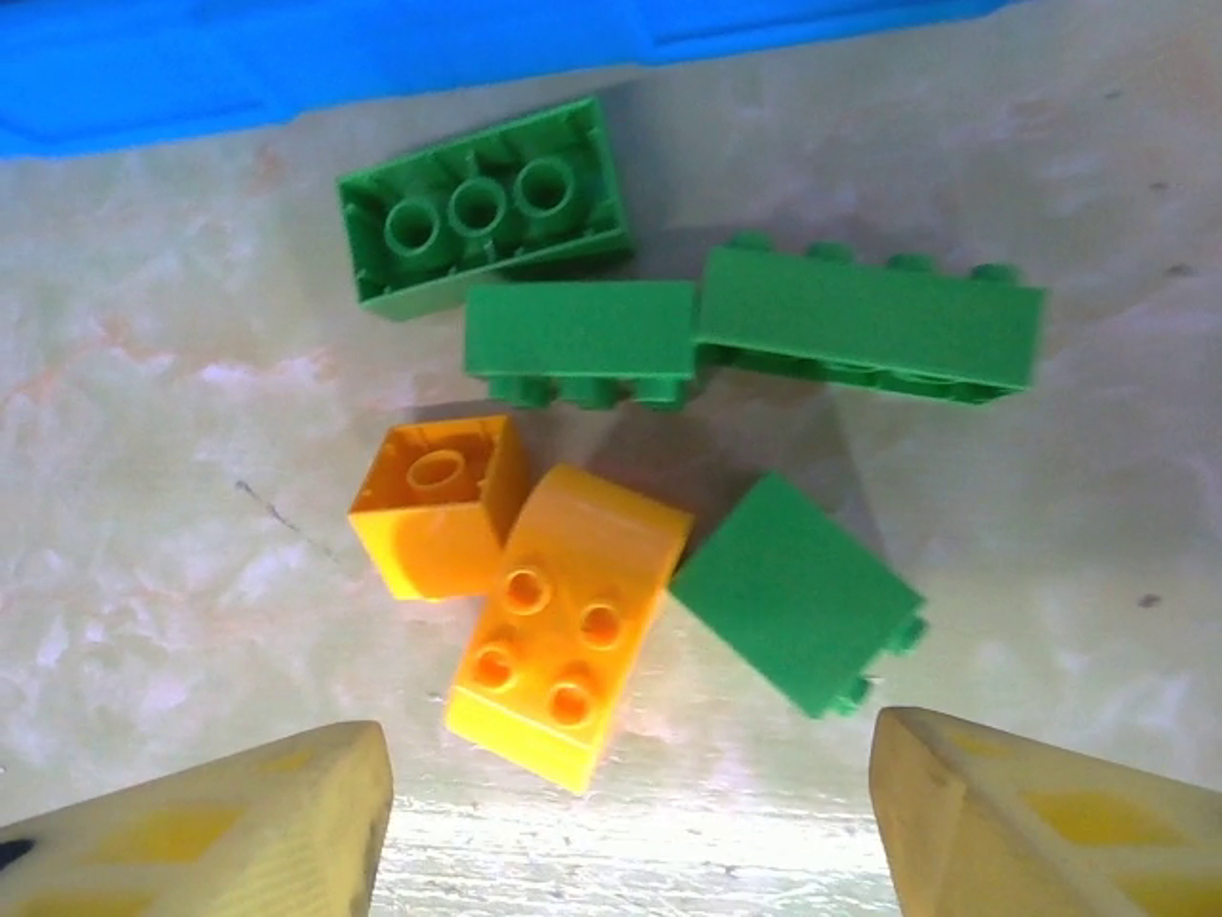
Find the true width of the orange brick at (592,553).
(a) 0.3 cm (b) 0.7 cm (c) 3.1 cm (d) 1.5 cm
(c) 3.1 cm
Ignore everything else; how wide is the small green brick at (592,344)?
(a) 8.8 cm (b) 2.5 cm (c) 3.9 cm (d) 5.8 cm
(b) 2.5 cm
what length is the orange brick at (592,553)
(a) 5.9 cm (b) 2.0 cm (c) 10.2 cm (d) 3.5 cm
(a) 5.9 cm
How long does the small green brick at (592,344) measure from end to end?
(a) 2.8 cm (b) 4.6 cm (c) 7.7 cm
(b) 4.6 cm
